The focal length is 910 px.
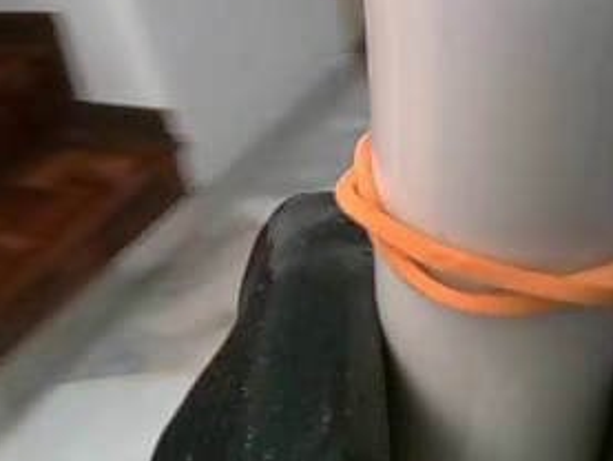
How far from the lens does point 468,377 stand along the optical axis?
2.61 inches

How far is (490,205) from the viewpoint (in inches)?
2.28

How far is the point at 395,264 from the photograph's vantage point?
2.56 inches

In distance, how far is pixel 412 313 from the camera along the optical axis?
66 mm

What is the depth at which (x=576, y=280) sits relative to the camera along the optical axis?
0.059 metres

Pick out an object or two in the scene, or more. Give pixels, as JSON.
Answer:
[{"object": "orange rubber band", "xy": [505, 267]}]

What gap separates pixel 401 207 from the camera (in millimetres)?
63

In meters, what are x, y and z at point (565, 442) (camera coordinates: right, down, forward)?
(0.021, 0.017, 0.073)

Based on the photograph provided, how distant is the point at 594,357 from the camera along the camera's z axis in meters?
0.068

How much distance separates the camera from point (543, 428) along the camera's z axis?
7.0 centimetres

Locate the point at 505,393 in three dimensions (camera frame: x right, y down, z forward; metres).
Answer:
(0.015, 0.012, 0.067)
